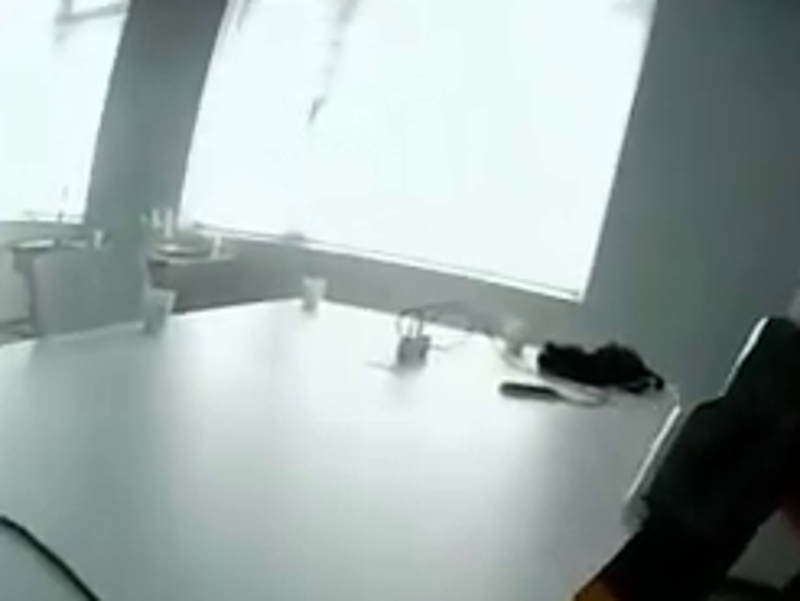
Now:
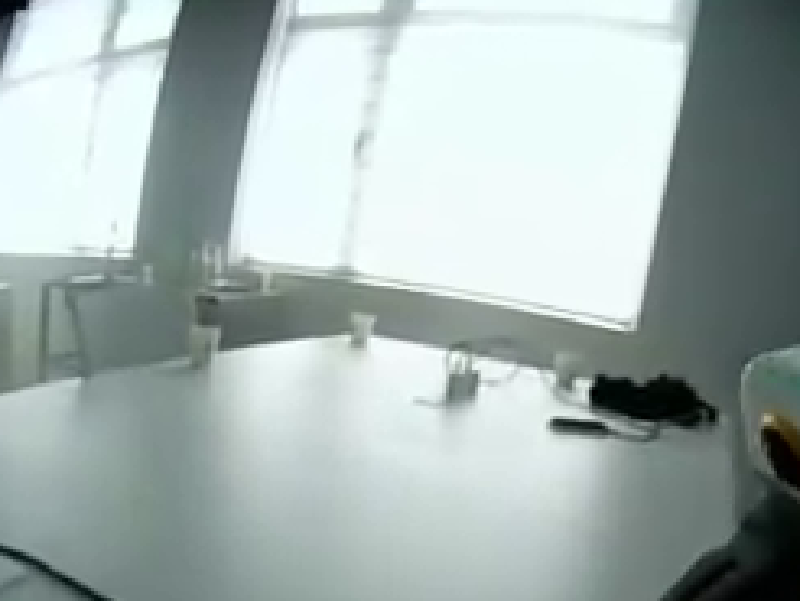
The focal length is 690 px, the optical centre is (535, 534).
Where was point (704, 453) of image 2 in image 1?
[650, 420]
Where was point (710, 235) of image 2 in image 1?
[662, 209]
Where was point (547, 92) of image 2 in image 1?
[506, 63]
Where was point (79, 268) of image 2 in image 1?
[29, 233]
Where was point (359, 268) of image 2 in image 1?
[310, 233]
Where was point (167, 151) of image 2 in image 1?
[121, 115]
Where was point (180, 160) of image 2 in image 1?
[134, 124]
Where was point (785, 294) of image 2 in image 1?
[735, 269]
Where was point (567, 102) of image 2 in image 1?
[525, 73]
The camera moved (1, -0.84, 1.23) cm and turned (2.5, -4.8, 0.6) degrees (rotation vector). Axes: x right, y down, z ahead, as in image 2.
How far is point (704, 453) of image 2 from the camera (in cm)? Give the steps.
In image 1: (650, 420)
Lens distortion: small
Corrected for the turn = (650, 420) rotated by (-2.5, 4.8, -0.6) degrees = (708, 448)
Parallax in y = 448 - 453 = -5 px, too small to triangulate
Estimated depth ≈ 135.2 cm
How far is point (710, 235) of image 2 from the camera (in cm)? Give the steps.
In image 1: (662, 209)
Lens distortion: too large to triangulate
Estimated depth ≈ 213.0 cm
